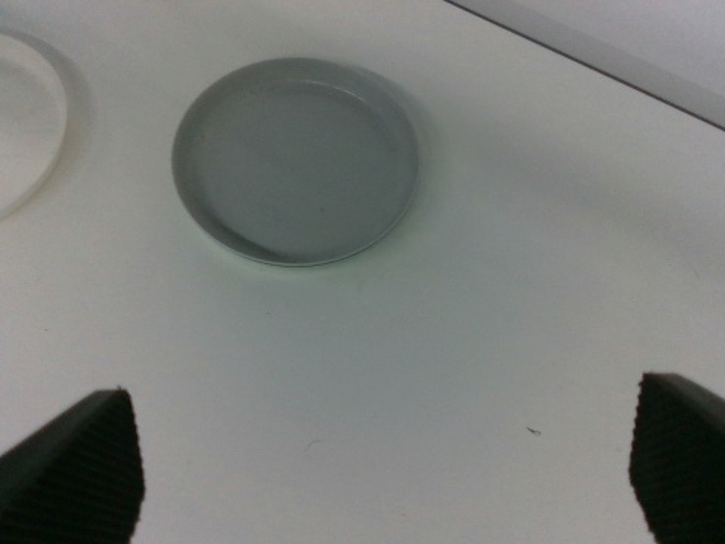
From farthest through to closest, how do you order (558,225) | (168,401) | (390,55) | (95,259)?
(390,55)
(558,225)
(95,259)
(168,401)

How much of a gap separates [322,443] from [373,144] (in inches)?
9.11

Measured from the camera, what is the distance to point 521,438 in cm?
45.5

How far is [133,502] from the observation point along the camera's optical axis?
4.61 inches

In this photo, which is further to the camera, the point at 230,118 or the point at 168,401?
the point at 230,118

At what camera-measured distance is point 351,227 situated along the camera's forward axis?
0.504m

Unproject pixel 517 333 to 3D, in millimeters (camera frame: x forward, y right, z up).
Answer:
(484, 110, -43)

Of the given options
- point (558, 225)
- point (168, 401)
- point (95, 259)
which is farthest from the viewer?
point (558, 225)

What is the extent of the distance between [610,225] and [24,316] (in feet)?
1.400

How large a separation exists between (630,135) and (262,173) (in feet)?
0.976

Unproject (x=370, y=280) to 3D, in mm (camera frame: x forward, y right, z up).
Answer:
(492, 6, -6)

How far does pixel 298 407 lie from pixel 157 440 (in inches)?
3.60

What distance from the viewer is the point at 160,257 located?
0.488m

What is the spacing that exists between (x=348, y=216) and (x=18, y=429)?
261 mm

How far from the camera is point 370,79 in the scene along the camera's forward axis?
21.63 inches

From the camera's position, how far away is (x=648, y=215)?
52.8cm

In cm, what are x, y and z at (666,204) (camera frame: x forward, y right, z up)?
(53.2, 23.6, 5.2)

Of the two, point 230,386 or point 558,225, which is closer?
point 230,386

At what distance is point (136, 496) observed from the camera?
11.9 cm

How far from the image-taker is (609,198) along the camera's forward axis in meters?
0.531

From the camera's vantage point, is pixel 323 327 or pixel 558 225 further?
pixel 558 225

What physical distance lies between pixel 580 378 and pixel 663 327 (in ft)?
0.250

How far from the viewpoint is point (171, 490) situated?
0.428 metres
